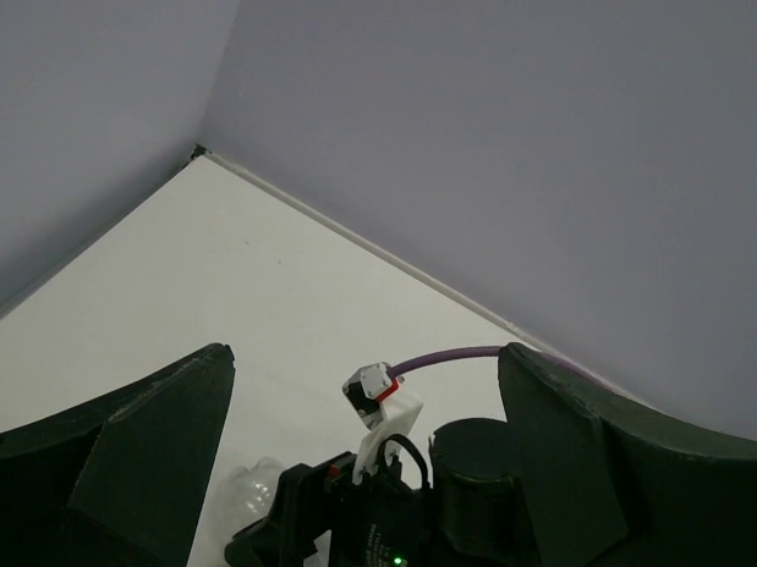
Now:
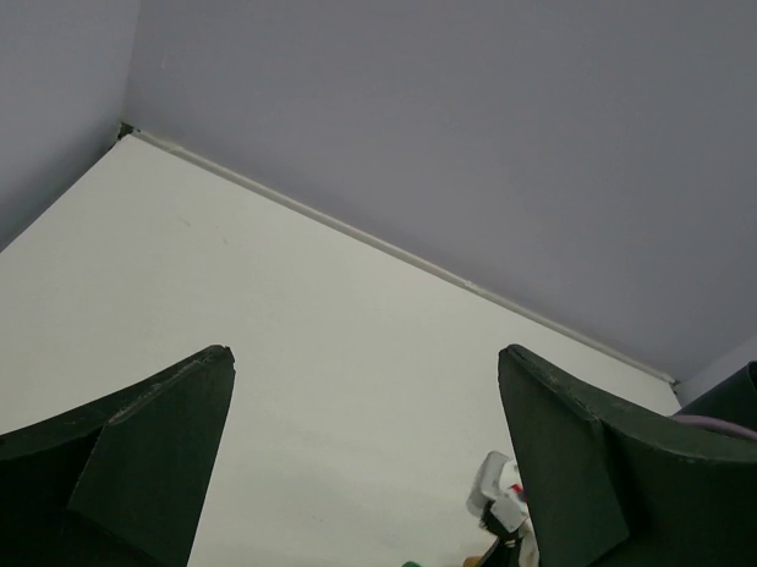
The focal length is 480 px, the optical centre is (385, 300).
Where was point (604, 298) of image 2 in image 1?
[648, 350]
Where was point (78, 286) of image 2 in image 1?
[143, 292]
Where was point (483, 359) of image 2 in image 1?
hidden
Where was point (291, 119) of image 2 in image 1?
[351, 151]
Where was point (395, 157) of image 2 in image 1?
[447, 194]
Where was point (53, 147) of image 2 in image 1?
[134, 163]
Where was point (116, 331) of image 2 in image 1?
[172, 338]
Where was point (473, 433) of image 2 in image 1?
hidden
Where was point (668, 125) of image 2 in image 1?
[726, 181]
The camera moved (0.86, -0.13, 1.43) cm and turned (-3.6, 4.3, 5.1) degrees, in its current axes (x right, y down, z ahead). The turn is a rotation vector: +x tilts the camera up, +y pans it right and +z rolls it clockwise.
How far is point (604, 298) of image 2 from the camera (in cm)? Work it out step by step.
Match in image 1: (648, 350)
Lens distortion: small
With the camera's turn undone = (648, 350) rotated by (3.6, -4.3, -5.1) degrees = (604, 297)
Shift in y = 297 - 298 = -1 px, too small to triangulate
Depth ≈ 87.9 cm
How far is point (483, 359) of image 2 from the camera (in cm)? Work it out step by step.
Match in image 1: hidden, so can't triangulate
Depth ≈ 72.2 cm
